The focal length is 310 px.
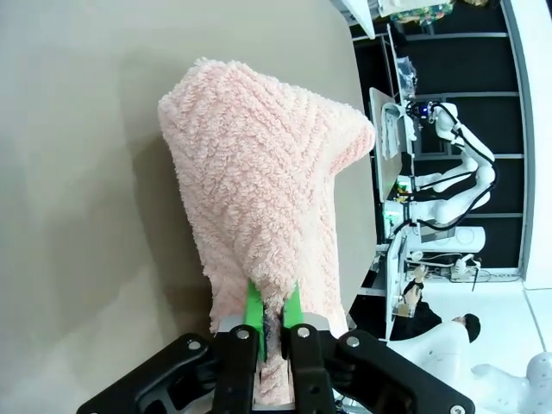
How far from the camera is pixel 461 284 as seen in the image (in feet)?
12.696

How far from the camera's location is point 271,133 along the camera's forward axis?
136mm

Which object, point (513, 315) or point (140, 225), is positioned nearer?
point (140, 225)

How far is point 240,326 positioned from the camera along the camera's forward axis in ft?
0.374

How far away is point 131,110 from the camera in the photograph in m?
0.160

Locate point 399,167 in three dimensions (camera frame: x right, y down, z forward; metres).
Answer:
(0.974, -0.348, 2.308)

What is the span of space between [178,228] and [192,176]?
0.227 ft

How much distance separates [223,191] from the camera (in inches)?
5.29

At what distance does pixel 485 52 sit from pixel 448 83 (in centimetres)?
74.3

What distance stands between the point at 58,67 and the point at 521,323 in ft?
14.509

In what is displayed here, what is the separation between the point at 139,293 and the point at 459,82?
4.548 meters

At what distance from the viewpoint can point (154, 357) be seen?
9.6 cm

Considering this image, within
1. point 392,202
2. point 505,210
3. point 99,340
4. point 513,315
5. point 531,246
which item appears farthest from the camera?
point 505,210

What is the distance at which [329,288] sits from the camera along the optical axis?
7.50 inches

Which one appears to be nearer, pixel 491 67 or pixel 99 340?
pixel 99 340

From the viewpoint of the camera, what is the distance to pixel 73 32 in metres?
0.119

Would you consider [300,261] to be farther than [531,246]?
No

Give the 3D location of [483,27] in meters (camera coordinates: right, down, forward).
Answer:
(2.823, -2.512, 3.025)

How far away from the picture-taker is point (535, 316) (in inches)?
110.97

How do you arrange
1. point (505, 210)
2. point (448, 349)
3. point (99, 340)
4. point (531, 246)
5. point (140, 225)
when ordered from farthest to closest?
point (505, 210) → point (531, 246) → point (448, 349) → point (140, 225) → point (99, 340)

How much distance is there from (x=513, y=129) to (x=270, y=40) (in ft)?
14.726

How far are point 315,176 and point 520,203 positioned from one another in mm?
4747

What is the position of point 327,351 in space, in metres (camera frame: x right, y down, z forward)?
(0.018, 0.050, 0.103)
